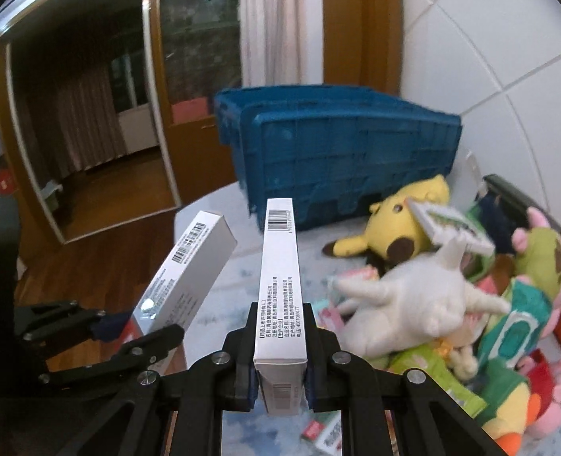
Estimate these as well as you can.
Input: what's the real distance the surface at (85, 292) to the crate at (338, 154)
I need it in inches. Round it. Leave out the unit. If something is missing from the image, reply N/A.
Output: 72
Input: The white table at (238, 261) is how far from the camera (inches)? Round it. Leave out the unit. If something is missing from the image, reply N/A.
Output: 20
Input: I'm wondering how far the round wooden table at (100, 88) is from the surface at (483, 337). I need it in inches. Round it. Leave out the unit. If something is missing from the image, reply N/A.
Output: N/A
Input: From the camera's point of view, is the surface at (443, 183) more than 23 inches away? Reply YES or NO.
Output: NO
